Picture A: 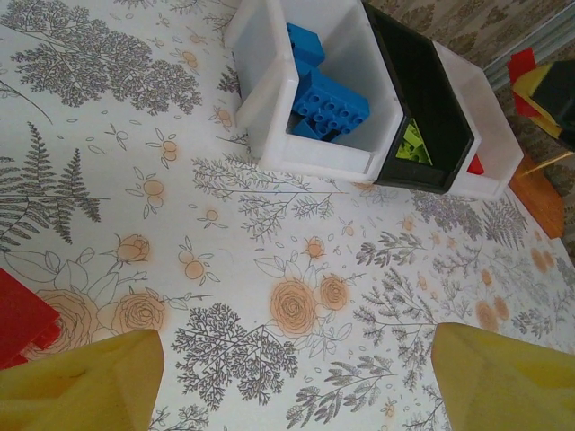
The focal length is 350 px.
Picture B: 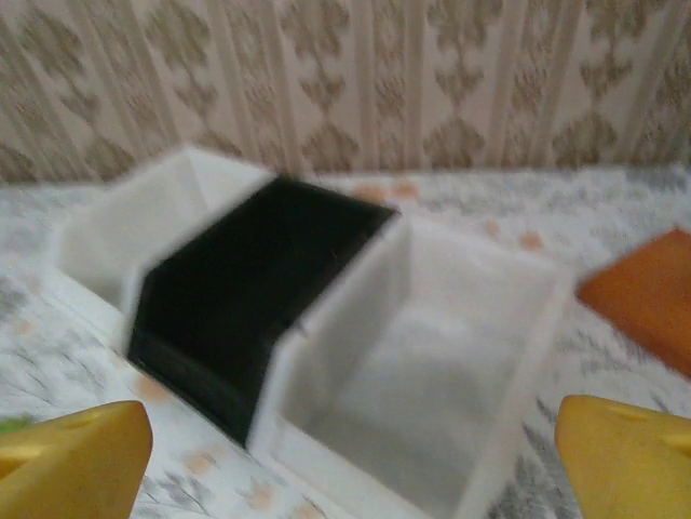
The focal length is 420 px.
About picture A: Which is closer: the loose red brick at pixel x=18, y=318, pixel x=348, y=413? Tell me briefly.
Looks like the loose red brick at pixel x=18, y=318.

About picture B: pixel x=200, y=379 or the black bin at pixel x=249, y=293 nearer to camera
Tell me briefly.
Should be pixel x=200, y=379.

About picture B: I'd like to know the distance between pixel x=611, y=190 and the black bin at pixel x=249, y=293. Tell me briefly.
Close to 37.6 centimetres.

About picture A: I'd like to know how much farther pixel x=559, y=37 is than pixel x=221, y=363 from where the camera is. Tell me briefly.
Looks like 44.2 centimetres.

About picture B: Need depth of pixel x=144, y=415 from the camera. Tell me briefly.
Roughly 9.2 centimetres from the viewpoint.

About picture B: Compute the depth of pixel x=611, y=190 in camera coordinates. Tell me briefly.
The depth is 43.0 centimetres.

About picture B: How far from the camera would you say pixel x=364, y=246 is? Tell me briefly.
27.7 centimetres.

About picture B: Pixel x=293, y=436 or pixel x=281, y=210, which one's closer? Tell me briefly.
Pixel x=293, y=436, I think.

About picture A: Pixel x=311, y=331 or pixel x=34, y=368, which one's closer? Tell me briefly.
Pixel x=34, y=368, by the look of it.

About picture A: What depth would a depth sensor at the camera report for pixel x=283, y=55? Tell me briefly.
It's roughly 23.9 centimetres from the lens.

